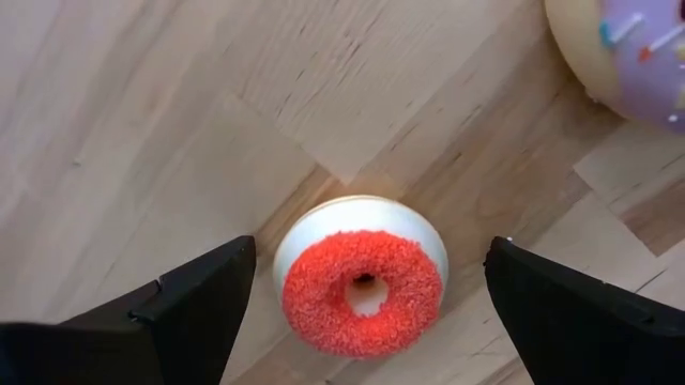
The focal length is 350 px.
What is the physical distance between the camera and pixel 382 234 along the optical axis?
0.087m

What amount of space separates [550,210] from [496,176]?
21mm

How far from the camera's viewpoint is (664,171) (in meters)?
0.101

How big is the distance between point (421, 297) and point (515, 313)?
0.084 ft

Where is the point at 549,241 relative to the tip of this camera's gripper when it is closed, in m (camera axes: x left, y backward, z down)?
(-0.056, -0.001, -0.004)

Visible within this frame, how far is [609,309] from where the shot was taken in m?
0.064

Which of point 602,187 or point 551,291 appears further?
point 602,187

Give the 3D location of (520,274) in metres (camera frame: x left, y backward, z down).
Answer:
(-0.045, -0.088, 0.020)

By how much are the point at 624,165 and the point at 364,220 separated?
8.0 cm

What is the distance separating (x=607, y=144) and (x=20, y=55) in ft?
0.545

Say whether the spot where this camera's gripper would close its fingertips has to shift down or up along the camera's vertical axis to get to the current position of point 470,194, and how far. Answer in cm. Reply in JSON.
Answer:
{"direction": "up", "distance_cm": 1.9}

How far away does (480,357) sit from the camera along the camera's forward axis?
129mm

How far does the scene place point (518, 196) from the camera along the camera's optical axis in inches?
4.15

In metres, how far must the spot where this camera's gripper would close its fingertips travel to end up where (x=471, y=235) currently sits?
0.031

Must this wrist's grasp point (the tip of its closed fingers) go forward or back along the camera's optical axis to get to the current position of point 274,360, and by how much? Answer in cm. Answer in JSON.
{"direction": "forward", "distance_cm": 2.2}

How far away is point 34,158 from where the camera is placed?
105 millimetres

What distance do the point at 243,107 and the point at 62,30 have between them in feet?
0.167

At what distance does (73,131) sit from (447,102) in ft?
0.359

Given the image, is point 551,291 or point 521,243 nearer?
point 551,291

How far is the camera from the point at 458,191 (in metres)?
0.105

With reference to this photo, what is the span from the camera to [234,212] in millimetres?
110

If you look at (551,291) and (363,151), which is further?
(363,151)

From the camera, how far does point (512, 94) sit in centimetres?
9.5

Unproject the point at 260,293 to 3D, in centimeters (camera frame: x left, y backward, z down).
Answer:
(3.0, -12.1, 3.4)

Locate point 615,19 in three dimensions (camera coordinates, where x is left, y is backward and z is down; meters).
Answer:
(-0.050, -0.064, -0.033)
